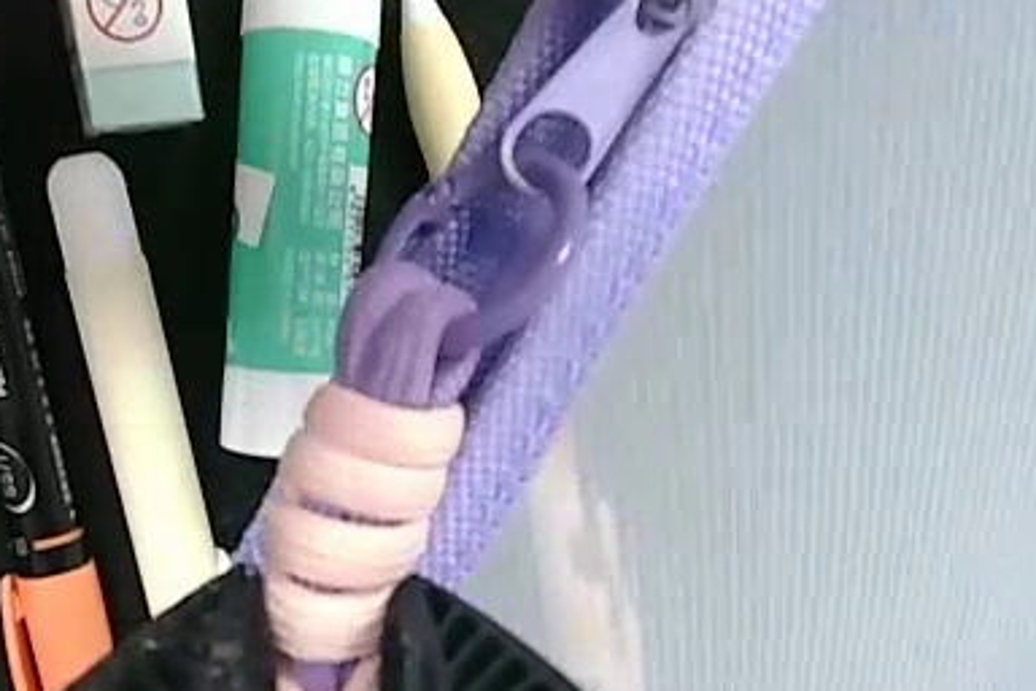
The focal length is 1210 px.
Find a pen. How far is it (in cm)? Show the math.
Pixel: (433, 58)
Opposite edges: (405, 85), (470, 68)
Apparent span = √((470 − 405)² + (85 − 68)²) = 67 px
Physical span ≈ 1.1 cm
Depth = focal length × physical span / apparent span = 1210 × 1.1 / 67 = 19.9 cm
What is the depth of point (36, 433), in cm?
18.5
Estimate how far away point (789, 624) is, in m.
0.243
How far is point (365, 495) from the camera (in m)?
0.128
